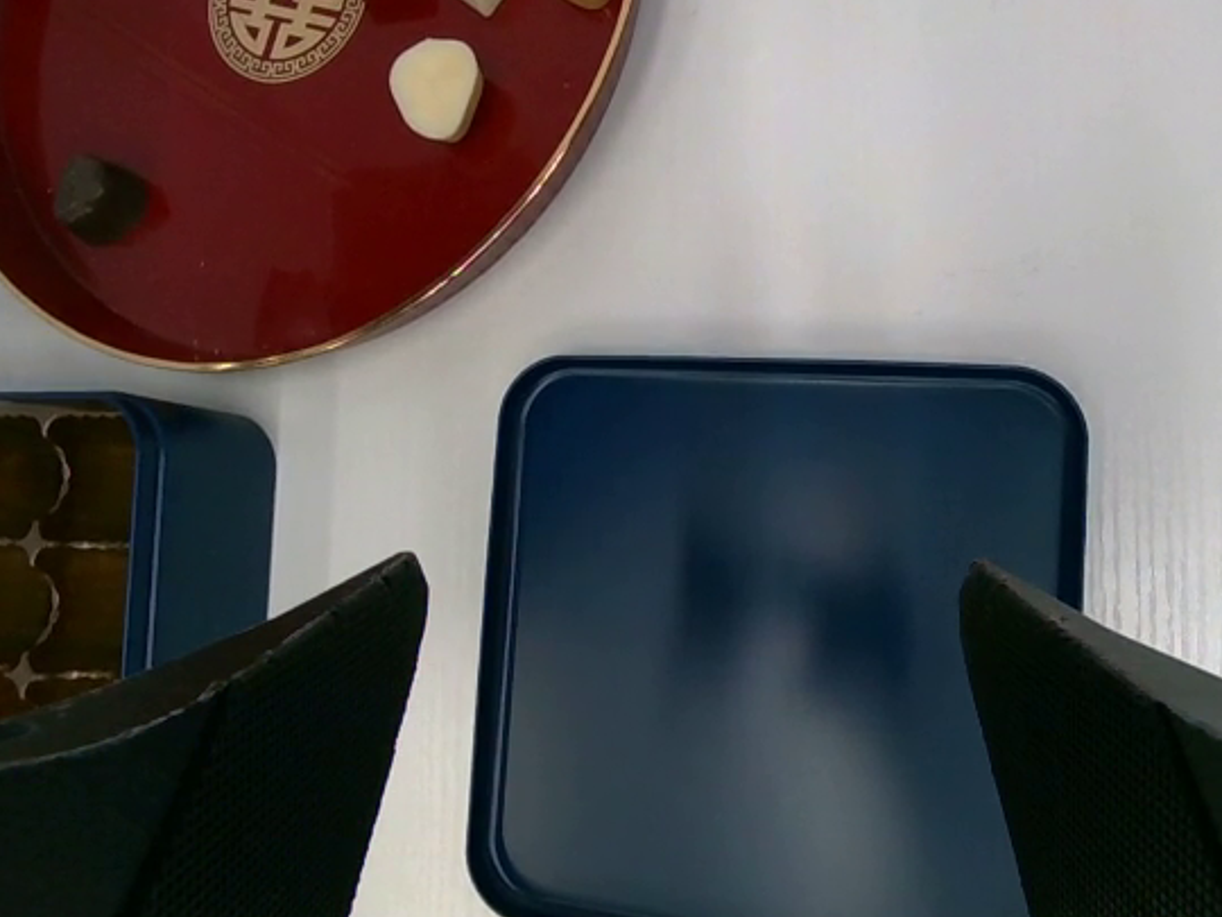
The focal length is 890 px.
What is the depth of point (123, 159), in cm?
34.8
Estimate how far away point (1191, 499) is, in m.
0.26
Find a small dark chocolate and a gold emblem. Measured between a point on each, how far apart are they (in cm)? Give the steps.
Small dark chocolate: at (100, 202), depth ≈ 33.3 cm
Gold emblem: at (281, 16), depth ≈ 33.6 cm
Offset in the image plane ≈ 9.9 cm
Depth offset = 33.6 − 33.3 = 0.3 cm
Straight-line distance = √(offset in the image plane² + depth offset²) = √(9.9² + 0.3²) = 9.9 cm
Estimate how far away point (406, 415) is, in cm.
31.7
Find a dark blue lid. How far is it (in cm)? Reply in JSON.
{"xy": [734, 759], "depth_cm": 28.1}
